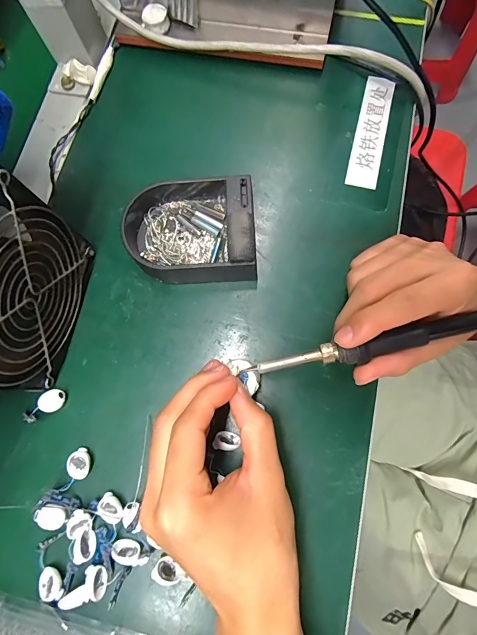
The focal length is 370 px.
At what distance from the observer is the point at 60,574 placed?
25.5 cm

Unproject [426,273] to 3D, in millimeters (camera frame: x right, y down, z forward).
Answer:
(116, -28, 229)

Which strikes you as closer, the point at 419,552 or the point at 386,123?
the point at 386,123

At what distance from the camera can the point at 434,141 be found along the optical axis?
0.61 meters

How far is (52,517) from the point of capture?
0.864 feet

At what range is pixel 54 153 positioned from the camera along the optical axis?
32.5cm

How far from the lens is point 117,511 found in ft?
0.85

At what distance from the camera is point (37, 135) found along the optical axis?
1.104 feet

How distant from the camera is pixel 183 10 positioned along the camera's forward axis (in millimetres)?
323

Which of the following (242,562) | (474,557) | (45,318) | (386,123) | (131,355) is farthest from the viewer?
(474,557)

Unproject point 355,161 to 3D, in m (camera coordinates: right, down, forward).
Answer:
(0.101, -0.135, 0.313)

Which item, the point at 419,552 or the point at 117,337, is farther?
the point at 419,552

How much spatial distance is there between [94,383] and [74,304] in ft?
0.21

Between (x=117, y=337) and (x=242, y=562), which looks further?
(x=117, y=337)

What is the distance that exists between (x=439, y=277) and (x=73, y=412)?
26.8 centimetres

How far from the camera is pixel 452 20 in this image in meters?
1.15

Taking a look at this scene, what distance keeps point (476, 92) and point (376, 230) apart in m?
1.21

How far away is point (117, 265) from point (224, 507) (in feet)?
0.65

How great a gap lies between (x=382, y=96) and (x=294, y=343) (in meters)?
0.24

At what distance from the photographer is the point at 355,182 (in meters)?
0.31

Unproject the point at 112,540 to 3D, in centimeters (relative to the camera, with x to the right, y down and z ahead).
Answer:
(-8.4, 14.7, 25.6)

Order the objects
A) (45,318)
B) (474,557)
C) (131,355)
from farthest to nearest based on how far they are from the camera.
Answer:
(474,557) → (131,355) → (45,318)

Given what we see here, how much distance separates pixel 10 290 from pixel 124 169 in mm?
161
